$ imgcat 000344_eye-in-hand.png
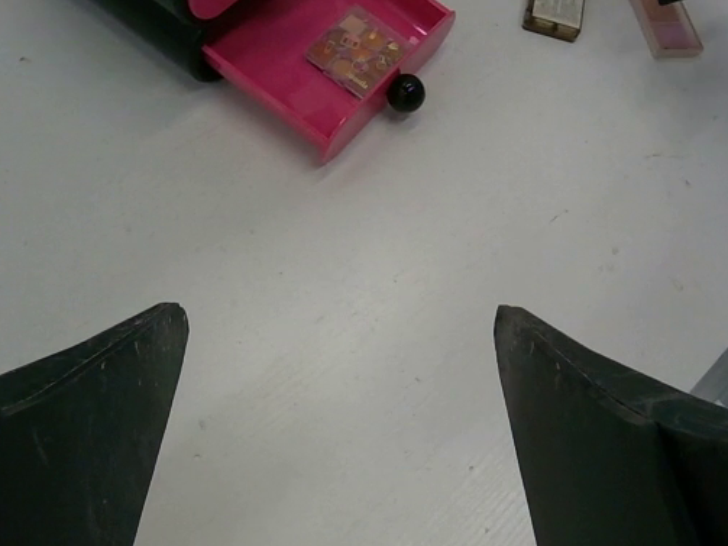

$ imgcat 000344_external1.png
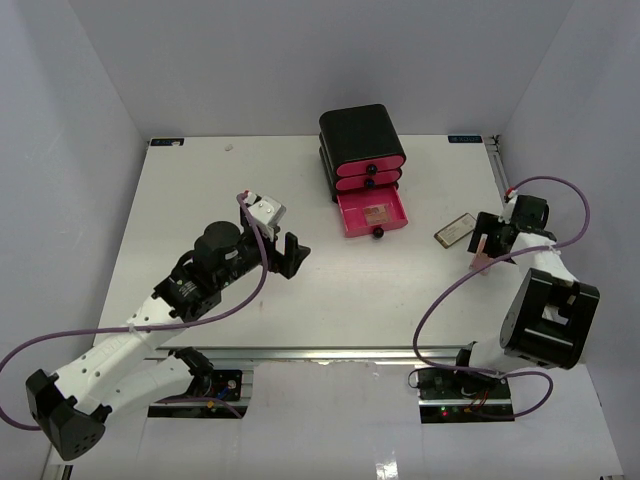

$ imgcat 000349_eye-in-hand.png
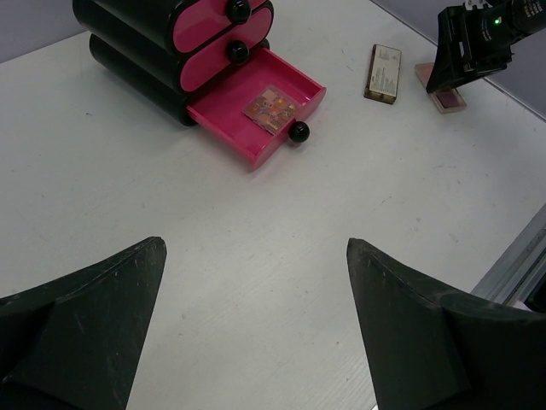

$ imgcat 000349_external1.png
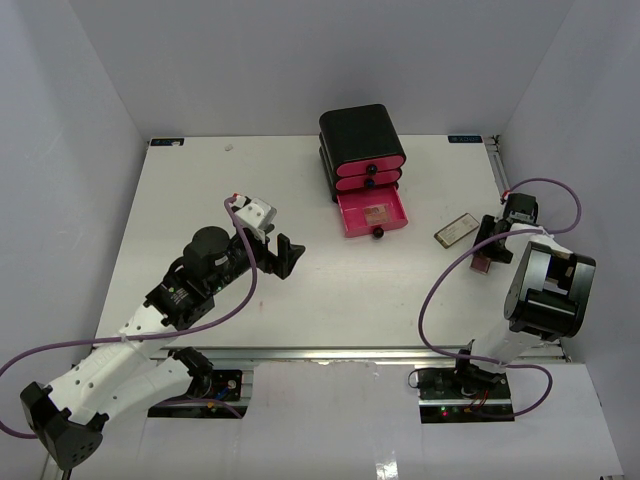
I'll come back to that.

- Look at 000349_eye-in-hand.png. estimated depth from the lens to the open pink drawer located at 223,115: 49.7 cm
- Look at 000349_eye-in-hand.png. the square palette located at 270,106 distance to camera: 50.5 cm
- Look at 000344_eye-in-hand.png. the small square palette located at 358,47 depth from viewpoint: 46.9 cm
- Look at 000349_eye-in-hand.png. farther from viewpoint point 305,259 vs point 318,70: Point 318,70
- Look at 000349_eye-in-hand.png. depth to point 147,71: 44.3 cm
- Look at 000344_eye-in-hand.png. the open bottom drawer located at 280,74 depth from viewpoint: 45.9 cm
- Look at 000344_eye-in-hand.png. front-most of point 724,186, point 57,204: Point 57,204
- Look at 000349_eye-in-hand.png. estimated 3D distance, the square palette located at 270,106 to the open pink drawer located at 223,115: 7.2 cm
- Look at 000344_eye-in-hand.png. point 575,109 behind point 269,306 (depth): 9.4 cm
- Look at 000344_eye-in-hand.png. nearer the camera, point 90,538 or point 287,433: Point 90,538
